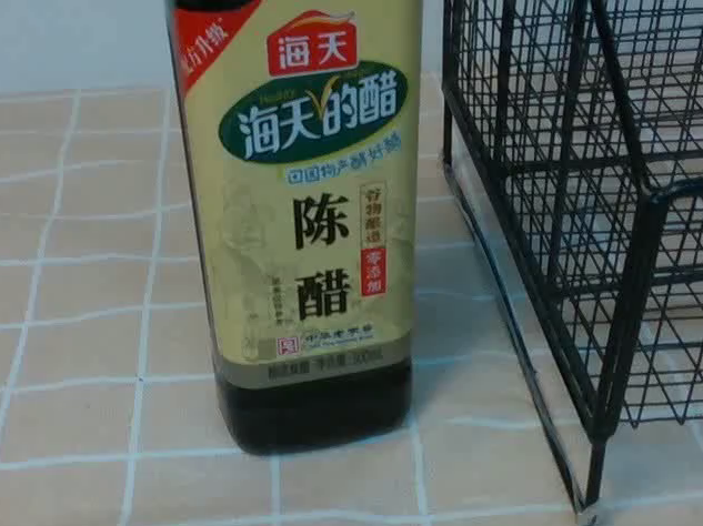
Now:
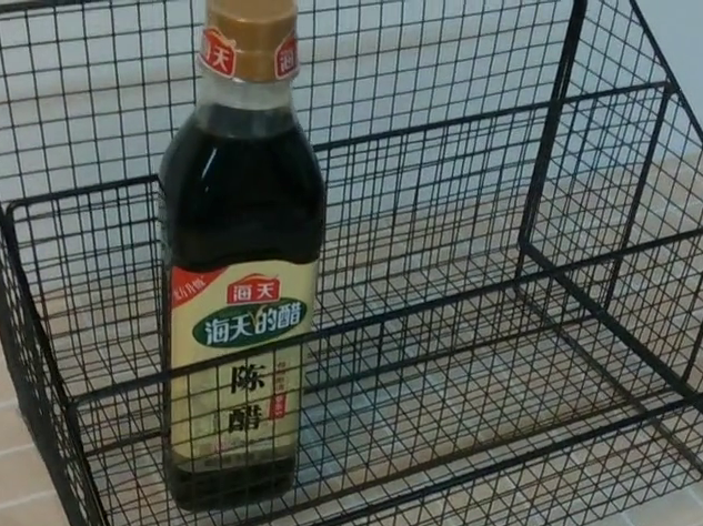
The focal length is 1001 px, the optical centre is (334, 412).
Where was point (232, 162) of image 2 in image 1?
out of view
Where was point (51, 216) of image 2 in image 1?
out of view
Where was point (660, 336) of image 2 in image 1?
out of view
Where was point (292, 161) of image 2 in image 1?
out of view
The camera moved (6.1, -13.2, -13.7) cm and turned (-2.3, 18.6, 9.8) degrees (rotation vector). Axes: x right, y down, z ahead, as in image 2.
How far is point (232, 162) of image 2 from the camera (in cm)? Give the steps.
Same point in image 1: out of view, so can't triangulate
Estimated depth ≈ 37.8 cm
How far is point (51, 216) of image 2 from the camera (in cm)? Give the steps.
Same point in image 1: out of view, so can't triangulate
Estimated depth ≈ 61.5 cm
